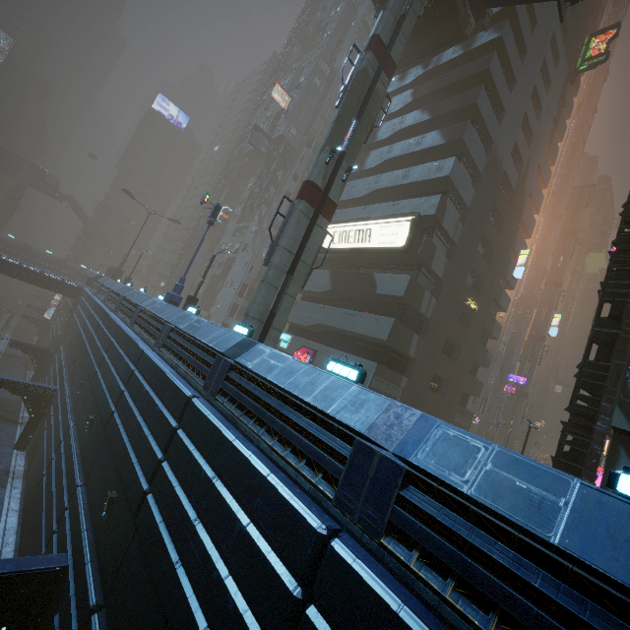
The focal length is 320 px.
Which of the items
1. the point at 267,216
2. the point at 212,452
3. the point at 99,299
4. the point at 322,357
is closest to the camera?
the point at 212,452

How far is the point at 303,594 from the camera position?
15.6ft

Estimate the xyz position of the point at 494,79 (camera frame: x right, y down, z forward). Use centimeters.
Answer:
(1321, -1733, 2316)

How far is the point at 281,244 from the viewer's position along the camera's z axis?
14.8m

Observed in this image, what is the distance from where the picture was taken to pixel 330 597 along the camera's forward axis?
4328 mm

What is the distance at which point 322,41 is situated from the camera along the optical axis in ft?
172

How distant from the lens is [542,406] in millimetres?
64625

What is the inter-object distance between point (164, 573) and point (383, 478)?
18.9 ft

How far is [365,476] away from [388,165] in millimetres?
27292

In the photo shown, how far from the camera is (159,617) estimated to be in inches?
268

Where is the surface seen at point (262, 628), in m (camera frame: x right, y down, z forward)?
(-0.83, 4.95, 4.97)

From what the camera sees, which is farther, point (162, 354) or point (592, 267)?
point (592, 267)

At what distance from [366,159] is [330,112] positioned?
2556cm

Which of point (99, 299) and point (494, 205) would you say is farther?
point (99, 299)

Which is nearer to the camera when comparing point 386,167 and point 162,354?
point 162,354

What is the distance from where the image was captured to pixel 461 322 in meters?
26.8

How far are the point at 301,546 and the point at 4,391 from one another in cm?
4037

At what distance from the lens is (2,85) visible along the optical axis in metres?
71.1

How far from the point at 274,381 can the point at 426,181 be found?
20679 mm

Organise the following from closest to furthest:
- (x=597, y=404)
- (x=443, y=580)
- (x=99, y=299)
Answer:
1. (x=443, y=580)
2. (x=597, y=404)
3. (x=99, y=299)

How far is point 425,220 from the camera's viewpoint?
21891 millimetres

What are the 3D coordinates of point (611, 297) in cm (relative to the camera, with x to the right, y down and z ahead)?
(1283, -74, 1362)

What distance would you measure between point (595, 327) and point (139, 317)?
22.8 meters
